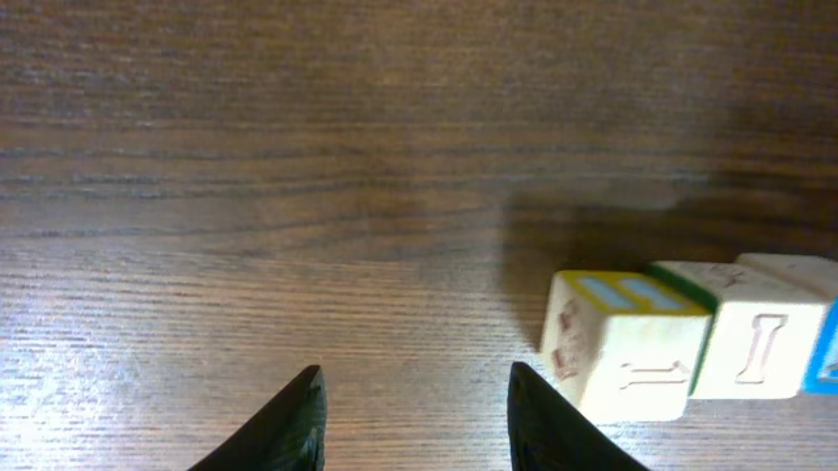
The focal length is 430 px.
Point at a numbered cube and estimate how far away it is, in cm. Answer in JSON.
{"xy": [626, 327], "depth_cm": 10.4}
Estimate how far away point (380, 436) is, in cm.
13.9
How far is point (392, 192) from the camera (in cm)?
11.8
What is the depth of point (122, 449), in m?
0.13
